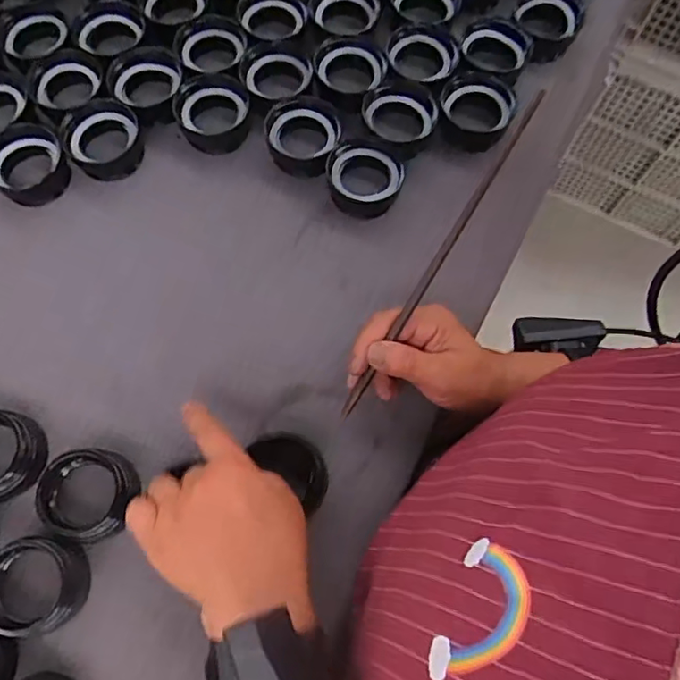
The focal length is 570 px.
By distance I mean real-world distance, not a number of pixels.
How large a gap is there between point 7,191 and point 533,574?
52.1 cm

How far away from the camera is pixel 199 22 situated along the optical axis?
0.556 m

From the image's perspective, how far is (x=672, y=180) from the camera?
43.72 inches

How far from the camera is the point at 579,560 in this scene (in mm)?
230

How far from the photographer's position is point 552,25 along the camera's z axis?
556 mm

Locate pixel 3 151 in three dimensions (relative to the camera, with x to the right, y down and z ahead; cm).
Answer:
(-30.0, -16.8, 51.1)

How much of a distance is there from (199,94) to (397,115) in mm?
186

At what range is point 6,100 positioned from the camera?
554 mm

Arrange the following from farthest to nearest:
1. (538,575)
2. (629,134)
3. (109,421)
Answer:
(629,134)
(109,421)
(538,575)

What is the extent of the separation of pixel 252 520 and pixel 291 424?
114 millimetres

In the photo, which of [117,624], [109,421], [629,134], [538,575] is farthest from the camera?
[629,134]

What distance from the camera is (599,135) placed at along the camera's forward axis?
1082 mm

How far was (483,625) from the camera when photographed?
0.787 feet

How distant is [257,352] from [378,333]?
0.128 m

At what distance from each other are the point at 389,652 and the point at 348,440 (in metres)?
0.188

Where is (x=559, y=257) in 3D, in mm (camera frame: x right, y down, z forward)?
(488, -182, 1291)

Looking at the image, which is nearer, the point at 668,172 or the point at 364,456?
the point at 364,456

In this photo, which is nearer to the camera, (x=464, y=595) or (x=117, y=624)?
(x=464, y=595)

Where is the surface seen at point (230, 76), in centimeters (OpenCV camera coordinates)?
(-10.3, -24.7, 54.6)

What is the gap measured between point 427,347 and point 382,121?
26.8cm

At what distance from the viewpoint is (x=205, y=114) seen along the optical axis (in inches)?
21.98

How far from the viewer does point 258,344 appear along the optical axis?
0.486 meters

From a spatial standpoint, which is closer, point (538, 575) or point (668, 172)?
point (538, 575)
